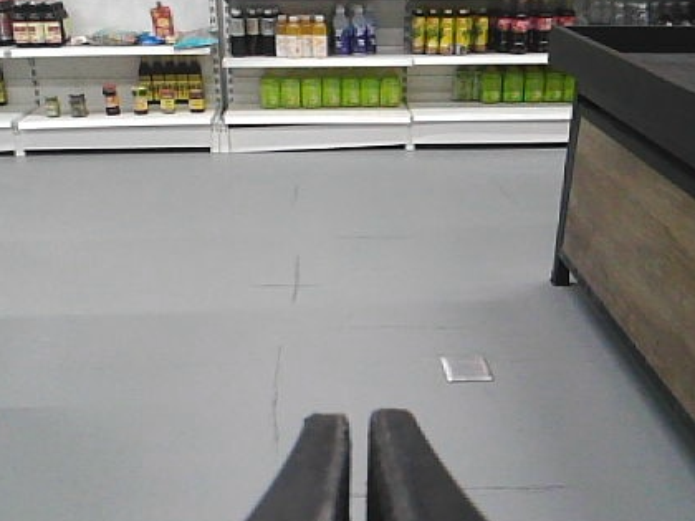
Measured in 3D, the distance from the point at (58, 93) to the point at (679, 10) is 306 centimeters.
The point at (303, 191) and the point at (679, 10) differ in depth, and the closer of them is the point at (303, 191).
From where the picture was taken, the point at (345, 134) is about 393 centimeters away.
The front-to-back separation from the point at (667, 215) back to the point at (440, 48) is 228 centimeters.
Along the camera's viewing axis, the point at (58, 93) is 412 centimeters out.
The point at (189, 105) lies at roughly 396 centimeters from the camera.
